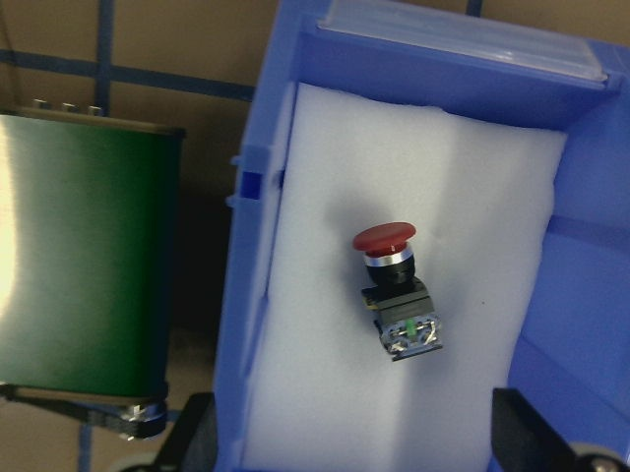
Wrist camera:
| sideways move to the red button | 25 millimeters to the right. |
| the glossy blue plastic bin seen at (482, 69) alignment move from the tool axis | 76 millimeters to the right / 137 millimeters up. |
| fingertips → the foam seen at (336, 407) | 160 millimeters. |
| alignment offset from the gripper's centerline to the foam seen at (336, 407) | 1 millimeter to the right / 74 millimeters down. |
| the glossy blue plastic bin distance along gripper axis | 100 millimeters. |
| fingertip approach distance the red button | 106 millimeters. |
